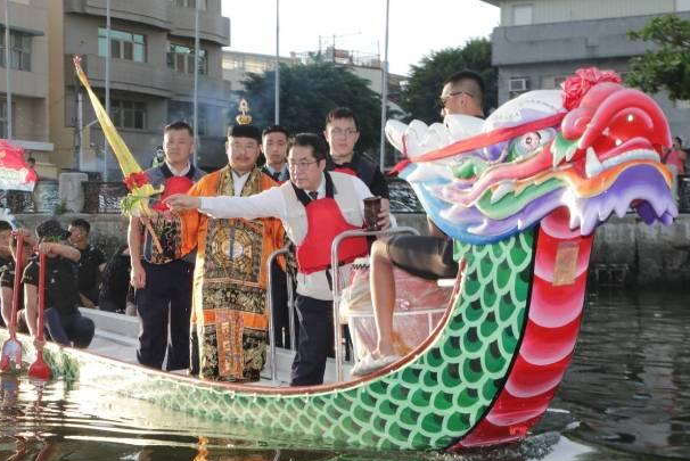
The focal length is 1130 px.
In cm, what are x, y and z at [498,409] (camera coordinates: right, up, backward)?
(76, -88, -559)

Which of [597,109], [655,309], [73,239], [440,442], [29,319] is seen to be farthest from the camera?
[655,309]

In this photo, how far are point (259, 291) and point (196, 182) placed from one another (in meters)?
0.89

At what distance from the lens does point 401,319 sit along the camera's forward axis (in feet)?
20.3

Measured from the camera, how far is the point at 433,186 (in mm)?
5661

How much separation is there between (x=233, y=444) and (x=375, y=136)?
36115 millimetres

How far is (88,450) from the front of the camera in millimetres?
6730

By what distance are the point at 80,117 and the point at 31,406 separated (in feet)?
99.1

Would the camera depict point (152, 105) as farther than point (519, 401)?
Yes

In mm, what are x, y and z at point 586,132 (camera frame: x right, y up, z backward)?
(1048, 424, -4891)

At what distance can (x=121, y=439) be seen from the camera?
275 inches

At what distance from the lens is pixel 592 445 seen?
6584 mm

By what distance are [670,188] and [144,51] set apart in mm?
37922

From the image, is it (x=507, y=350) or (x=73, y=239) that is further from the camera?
(x=73, y=239)

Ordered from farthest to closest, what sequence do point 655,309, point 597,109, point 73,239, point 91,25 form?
point 91,25 > point 655,309 > point 73,239 > point 597,109

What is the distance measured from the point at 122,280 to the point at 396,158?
31.6m

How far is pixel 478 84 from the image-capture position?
598 centimetres

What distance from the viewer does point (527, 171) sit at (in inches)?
203

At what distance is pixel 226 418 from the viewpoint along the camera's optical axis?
23.2 ft

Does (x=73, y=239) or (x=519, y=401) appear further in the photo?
(x=73, y=239)

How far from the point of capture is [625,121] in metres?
4.92

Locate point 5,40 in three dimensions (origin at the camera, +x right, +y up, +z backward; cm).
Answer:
(-1066, 596, -3554)

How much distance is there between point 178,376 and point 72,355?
212cm
